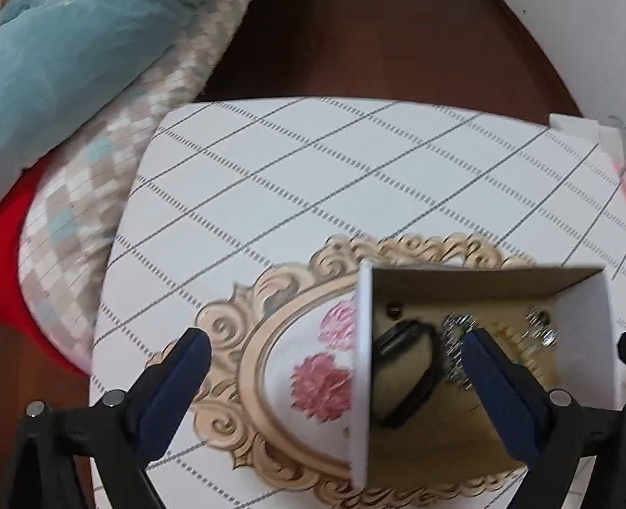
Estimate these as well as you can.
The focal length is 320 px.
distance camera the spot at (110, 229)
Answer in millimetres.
Around 281 mm.

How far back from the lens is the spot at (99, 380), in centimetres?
Around 21.3 cm.

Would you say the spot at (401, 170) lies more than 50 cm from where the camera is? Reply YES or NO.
NO

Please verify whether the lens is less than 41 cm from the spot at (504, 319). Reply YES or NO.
YES

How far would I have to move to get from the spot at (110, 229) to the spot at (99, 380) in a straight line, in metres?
They're about 0.150 m apart.

